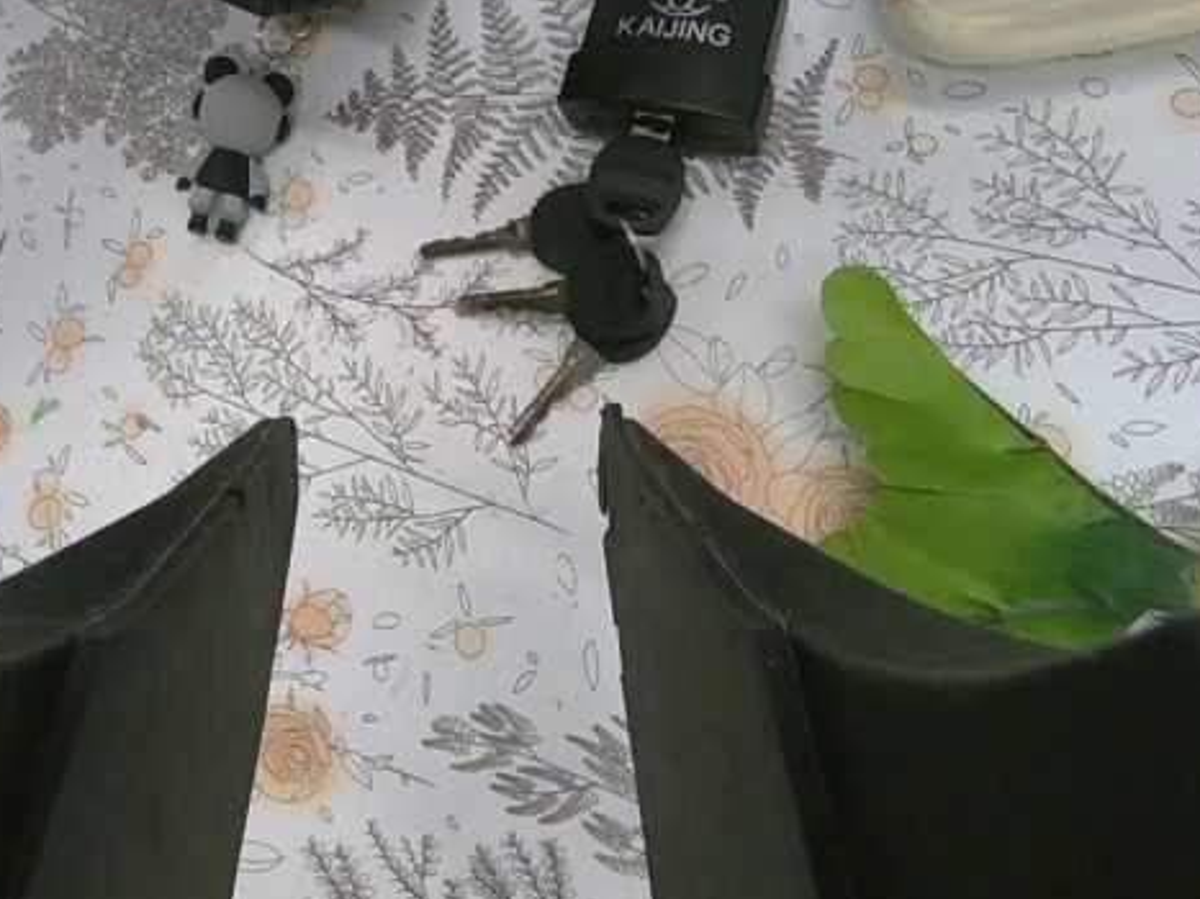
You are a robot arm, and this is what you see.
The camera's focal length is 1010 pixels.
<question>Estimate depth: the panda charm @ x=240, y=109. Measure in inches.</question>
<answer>Estimated at 12.8 in.</answer>
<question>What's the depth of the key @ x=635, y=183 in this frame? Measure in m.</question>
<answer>Depth: 0.279 m.</answer>
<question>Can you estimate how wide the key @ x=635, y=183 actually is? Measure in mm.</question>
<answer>roughly 26 mm</answer>
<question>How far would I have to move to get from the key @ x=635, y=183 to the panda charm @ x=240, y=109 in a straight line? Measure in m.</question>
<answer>The distance is about 0.131 m.</answer>
